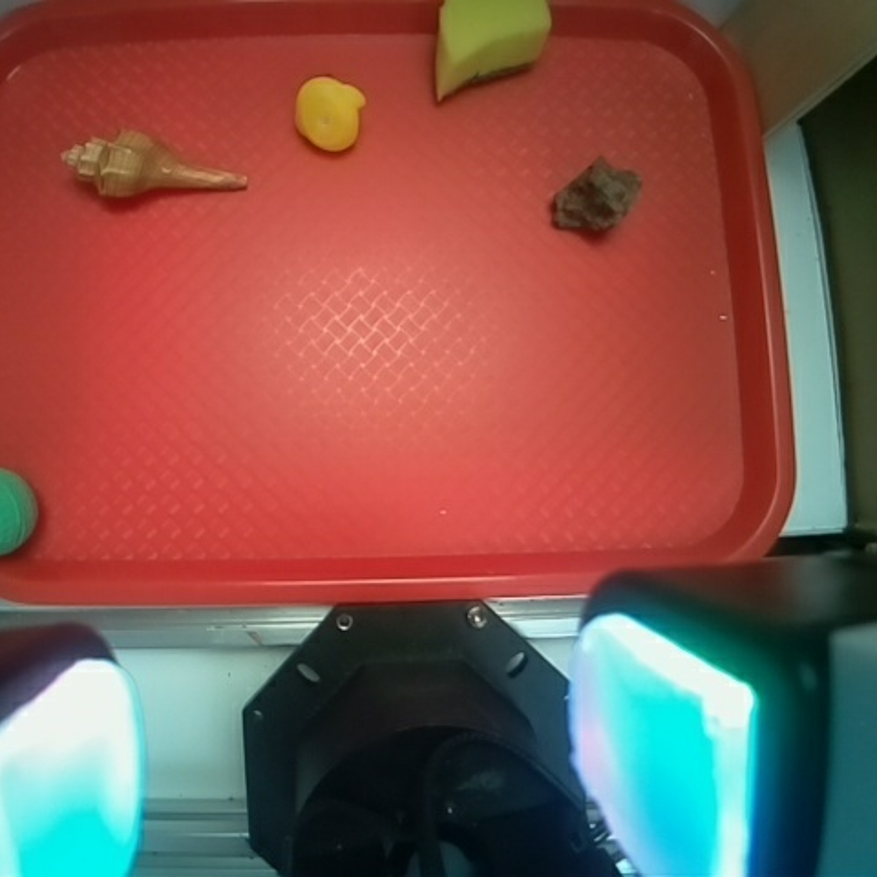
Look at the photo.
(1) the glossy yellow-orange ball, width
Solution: 3.1 cm
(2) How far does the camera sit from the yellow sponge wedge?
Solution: 27.9 cm
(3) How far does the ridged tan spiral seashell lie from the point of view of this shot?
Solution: 28.3 cm
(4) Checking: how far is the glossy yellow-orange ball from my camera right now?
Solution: 28.2 cm
